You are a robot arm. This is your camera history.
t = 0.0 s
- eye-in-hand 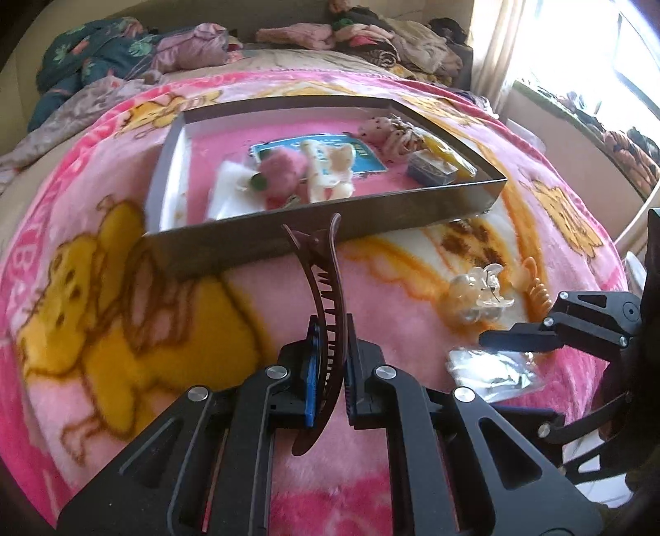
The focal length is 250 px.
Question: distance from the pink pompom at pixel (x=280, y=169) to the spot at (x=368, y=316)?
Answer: Approximately 0.11 meters

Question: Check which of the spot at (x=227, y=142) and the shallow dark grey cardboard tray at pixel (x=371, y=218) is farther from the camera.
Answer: The spot at (x=227, y=142)

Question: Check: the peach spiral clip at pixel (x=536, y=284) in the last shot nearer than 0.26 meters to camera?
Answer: Yes

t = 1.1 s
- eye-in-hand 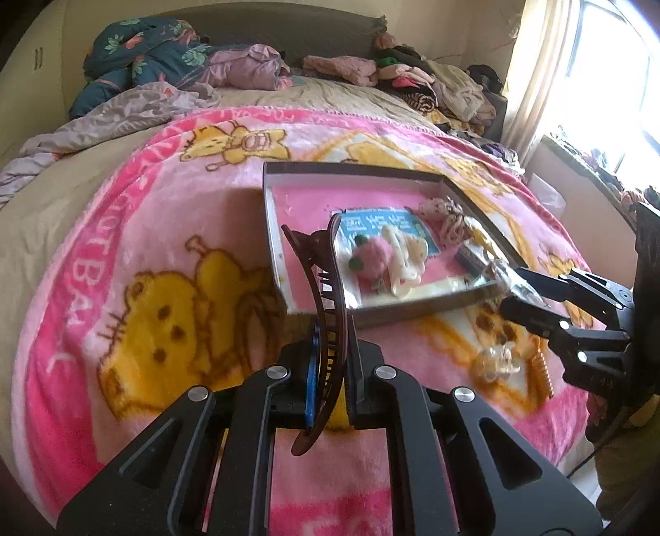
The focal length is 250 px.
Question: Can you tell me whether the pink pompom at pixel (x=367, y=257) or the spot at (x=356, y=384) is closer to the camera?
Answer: The spot at (x=356, y=384)

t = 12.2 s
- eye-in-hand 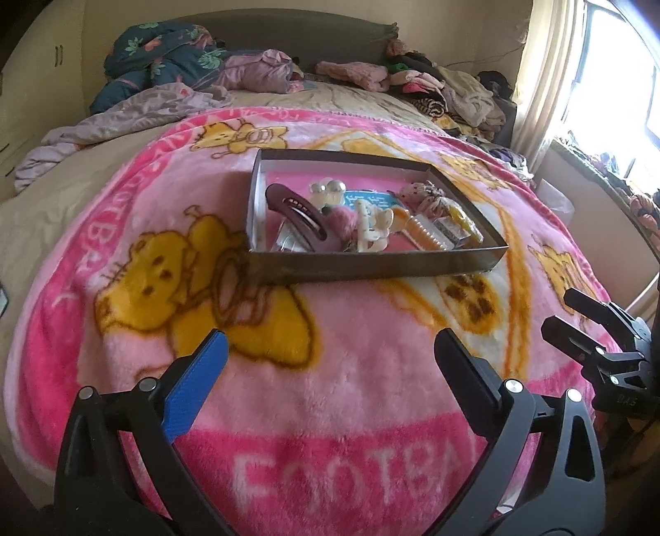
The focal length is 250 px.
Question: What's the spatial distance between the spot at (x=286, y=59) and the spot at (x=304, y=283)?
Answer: Approximately 1.24 meters

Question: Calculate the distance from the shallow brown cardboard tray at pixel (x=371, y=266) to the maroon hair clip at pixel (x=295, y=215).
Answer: Approximately 0.09 meters

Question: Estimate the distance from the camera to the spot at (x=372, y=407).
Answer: Approximately 0.17 meters

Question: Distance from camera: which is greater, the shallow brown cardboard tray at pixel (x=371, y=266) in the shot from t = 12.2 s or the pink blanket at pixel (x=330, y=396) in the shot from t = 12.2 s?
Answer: The shallow brown cardboard tray

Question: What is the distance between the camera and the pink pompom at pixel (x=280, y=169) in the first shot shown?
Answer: Approximately 0.17 meters

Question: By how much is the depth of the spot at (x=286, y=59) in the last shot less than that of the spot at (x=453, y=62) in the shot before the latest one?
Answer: 0.60 meters

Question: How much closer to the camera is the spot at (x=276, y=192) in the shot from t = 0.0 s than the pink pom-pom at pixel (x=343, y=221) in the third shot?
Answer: 0.08 meters

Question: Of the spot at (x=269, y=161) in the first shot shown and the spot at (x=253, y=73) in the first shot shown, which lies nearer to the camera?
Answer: The spot at (x=269, y=161) in the first shot shown

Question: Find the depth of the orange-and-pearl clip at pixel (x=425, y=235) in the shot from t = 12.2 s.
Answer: Approximately 0.26 meters

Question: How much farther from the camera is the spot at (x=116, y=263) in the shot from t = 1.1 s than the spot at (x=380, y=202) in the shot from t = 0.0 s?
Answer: 0.05 meters

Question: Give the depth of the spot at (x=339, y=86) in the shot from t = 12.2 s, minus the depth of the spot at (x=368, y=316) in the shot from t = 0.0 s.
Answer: 1.21 meters

